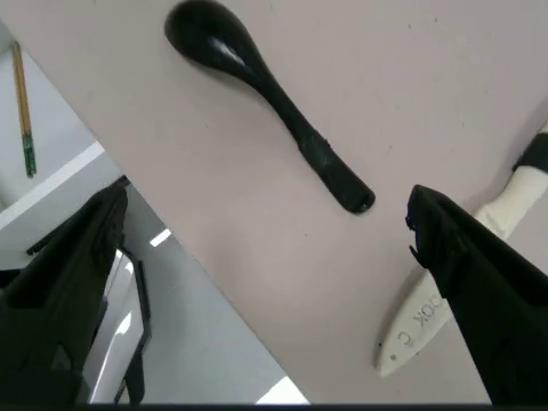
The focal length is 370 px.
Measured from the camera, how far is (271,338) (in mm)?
224

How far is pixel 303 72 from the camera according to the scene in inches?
9.38

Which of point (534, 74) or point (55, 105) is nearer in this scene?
point (534, 74)

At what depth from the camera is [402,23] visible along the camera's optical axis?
0.250 meters

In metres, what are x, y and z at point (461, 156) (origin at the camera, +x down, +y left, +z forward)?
(-0.031, -0.119, 0.247)

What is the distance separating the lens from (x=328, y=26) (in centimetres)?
24.3

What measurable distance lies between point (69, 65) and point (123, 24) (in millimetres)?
42

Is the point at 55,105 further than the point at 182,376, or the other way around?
the point at 182,376

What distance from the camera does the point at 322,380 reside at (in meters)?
0.228

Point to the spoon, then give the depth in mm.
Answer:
(280, 99), 215 mm

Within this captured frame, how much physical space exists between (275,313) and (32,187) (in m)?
0.549

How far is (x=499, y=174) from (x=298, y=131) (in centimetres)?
13.5

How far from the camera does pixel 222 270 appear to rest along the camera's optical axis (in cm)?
22.1

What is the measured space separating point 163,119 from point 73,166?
1.063ft

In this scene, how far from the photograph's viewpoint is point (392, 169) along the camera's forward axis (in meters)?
0.240

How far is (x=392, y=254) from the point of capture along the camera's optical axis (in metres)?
0.236

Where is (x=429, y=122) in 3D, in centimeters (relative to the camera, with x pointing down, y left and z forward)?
(-5.3, -9.9, 24.6)

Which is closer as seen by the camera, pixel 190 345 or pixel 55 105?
pixel 55 105

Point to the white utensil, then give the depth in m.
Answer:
(506,214), 0.239 m
